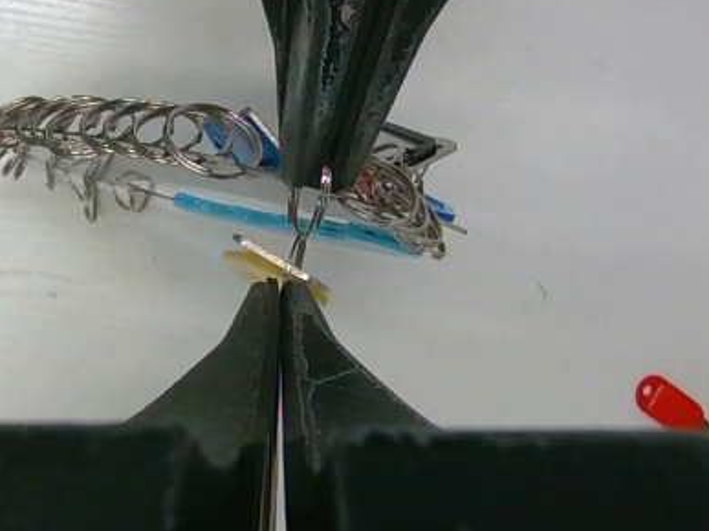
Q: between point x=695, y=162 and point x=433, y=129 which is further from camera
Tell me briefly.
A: Checking point x=695, y=162 against point x=433, y=129, the farther from the camera turns out to be point x=695, y=162.
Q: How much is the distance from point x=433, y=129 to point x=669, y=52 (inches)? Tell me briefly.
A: As the crow flies, point x=433, y=129 to point x=669, y=52 is 5.8 inches.
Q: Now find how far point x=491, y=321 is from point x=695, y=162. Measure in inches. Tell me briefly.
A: Straight-line distance, point x=695, y=162 to point x=491, y=321: 5.9 inches.
